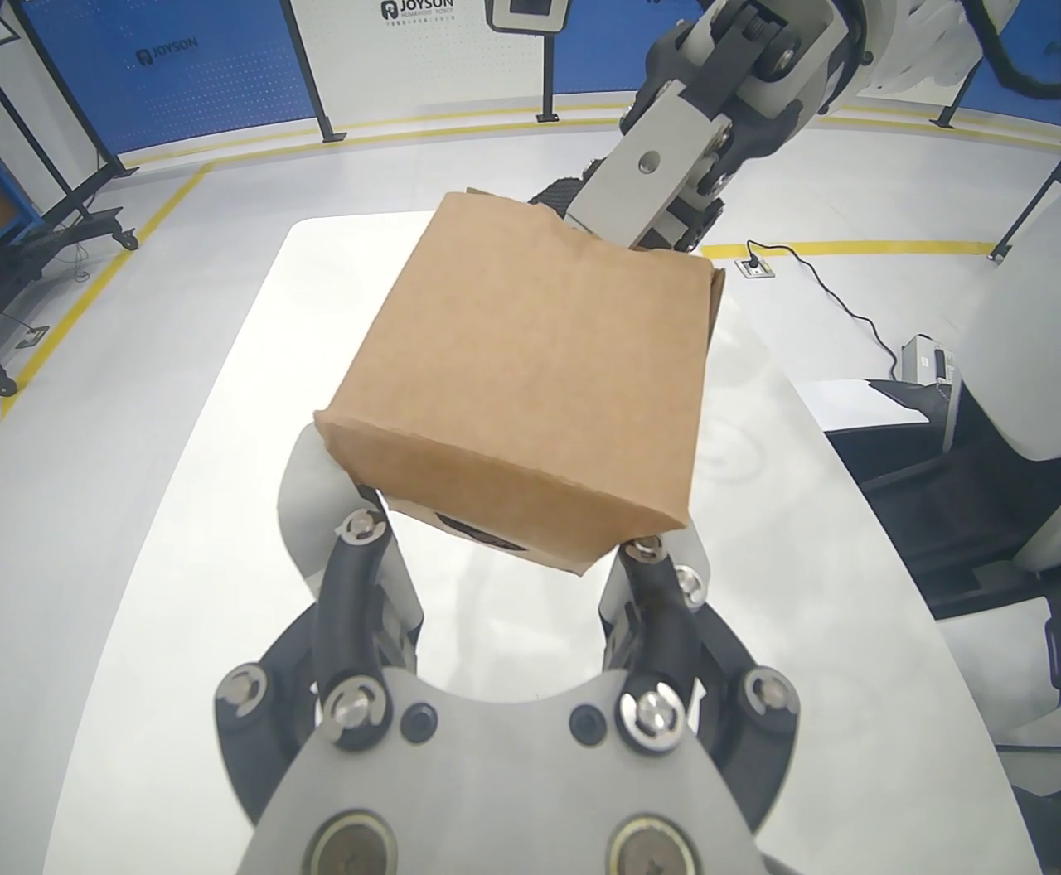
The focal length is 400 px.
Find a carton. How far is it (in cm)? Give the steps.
Position in the image: (530, 363)
Edges: (368, 331), (696, 434)
Apparent size = √((696 - 368)² + (434 - 331)²) = 344 px
True size ≈ 7.6 cm
Distance from the camera = focal length · true size / apparent size = 400 · 7.6 / 344 = 8.8 cm
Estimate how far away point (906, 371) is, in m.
1.188
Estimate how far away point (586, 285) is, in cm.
10.1
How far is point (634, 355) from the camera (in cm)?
9.1
